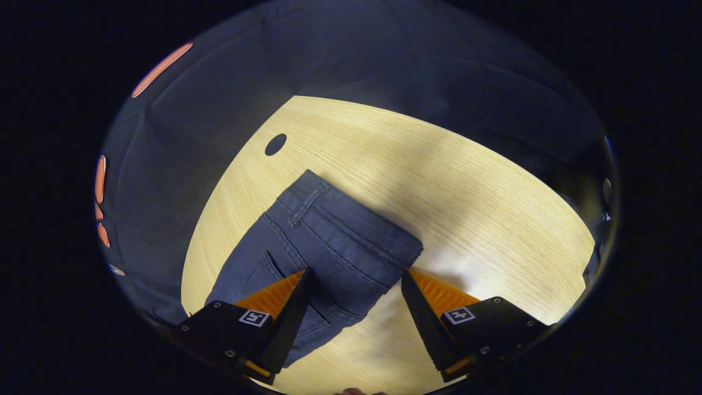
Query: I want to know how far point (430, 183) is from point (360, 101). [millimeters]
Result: 233
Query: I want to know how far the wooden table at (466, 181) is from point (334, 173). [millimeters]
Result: 153
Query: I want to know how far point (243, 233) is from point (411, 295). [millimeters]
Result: 260
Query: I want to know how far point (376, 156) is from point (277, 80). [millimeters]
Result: 350
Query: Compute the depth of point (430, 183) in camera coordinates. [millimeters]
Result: 165
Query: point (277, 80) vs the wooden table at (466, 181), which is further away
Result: point (277, 80)
